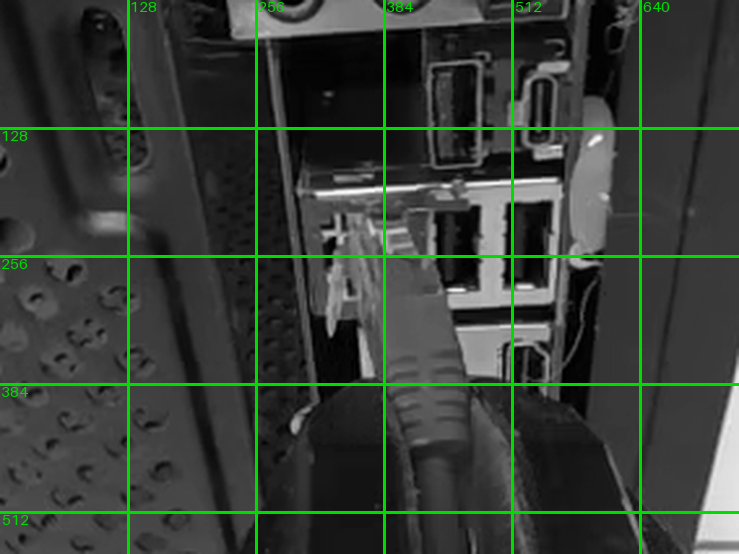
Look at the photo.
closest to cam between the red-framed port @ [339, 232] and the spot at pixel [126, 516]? the red-framed port @ [339, 232]
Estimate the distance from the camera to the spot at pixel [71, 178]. around 12.1 cm
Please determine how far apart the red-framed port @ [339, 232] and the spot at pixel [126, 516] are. around 6.0 cm
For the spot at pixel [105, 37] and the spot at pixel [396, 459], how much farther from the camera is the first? around 3.8 cm
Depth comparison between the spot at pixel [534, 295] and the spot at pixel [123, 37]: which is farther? the spot at pixel [534, 295]
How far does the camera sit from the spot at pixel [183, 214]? around 12.6 cm
